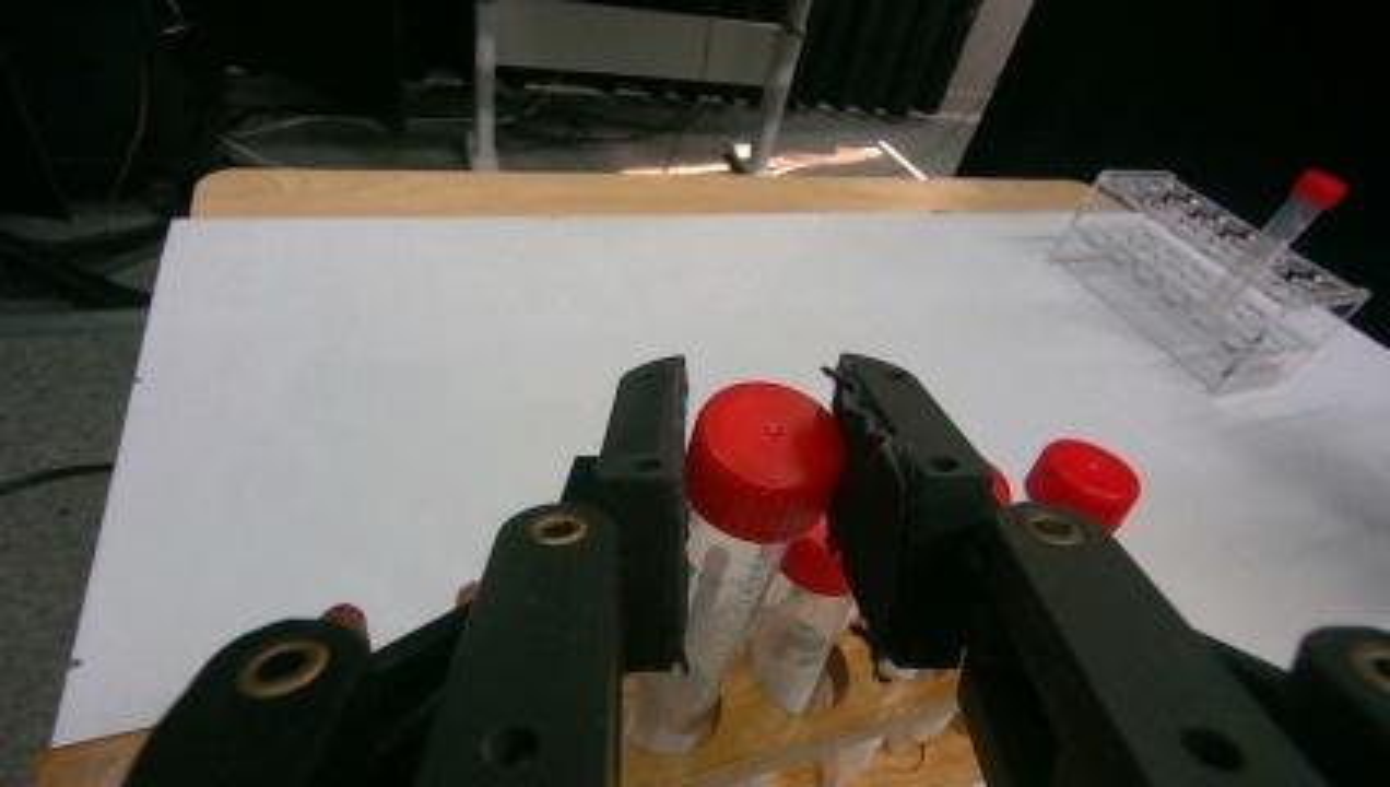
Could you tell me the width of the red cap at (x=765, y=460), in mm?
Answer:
Somewhere near 19 millimeters.
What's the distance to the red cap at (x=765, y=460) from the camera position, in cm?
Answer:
The camera is 8.8 centimeters from the red cap at (x=765, y=460).
